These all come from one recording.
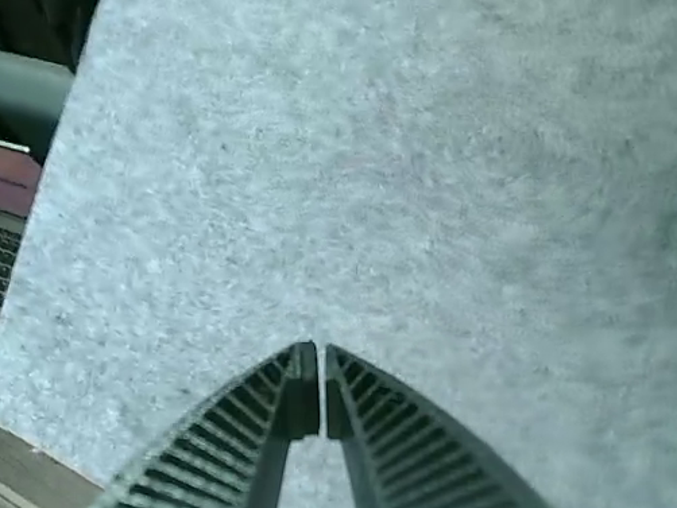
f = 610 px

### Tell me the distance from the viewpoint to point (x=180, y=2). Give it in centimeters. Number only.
39.1

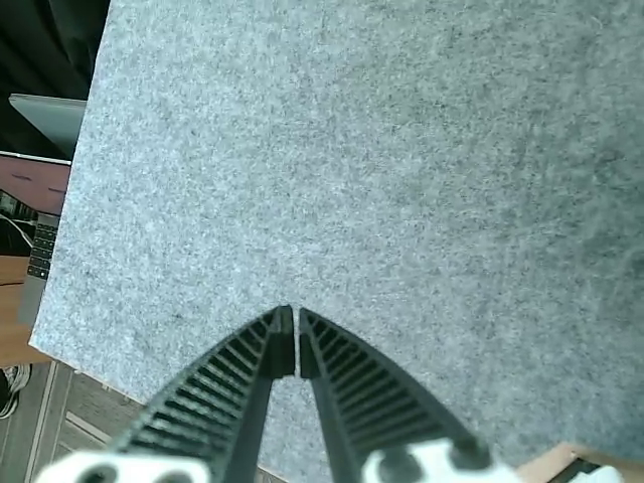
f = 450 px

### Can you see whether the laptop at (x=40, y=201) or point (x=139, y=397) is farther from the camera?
laptop at (x=40, y=201)

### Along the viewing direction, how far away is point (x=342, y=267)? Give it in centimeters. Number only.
30.3

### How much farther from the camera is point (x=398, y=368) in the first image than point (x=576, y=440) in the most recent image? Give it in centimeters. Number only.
7.4

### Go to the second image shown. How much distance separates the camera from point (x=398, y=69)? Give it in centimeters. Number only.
29.5

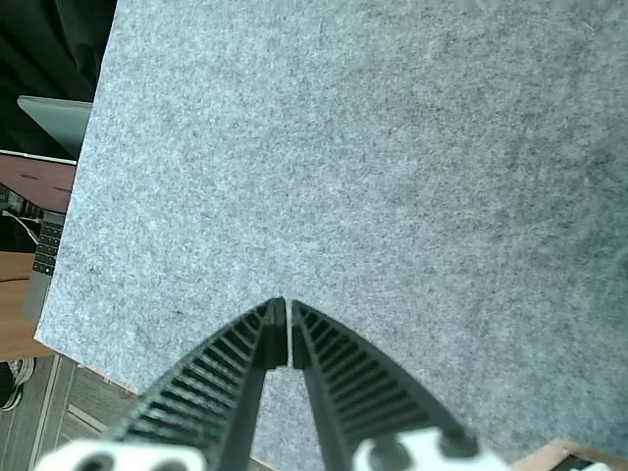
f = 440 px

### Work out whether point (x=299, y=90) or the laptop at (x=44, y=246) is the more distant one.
laptop at (x=44, y=246)

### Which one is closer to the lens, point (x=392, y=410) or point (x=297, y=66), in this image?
point (x=392, y=410)

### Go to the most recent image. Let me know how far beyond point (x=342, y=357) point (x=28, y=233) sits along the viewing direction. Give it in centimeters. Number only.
123.1

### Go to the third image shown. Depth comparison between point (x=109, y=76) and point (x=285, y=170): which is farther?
point (x=109, y=76)

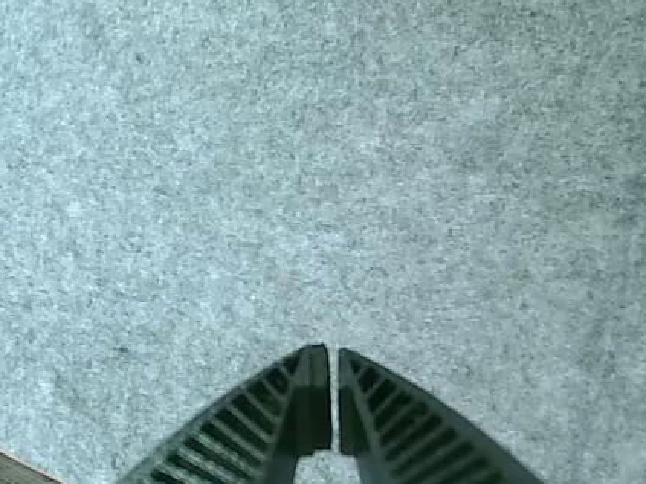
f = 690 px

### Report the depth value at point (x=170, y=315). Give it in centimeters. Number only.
34.1

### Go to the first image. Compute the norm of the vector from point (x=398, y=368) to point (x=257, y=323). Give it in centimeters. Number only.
8.6

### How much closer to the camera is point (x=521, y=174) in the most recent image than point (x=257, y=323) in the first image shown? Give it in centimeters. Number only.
8.0

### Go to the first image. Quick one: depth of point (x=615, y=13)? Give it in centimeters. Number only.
28.8

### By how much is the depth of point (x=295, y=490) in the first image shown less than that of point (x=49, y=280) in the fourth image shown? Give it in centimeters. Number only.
5.0

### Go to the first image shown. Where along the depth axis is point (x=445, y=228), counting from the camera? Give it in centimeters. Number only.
31.0

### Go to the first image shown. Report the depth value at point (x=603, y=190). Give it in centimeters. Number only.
28.2

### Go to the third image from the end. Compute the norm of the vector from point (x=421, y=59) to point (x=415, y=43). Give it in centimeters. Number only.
1.2

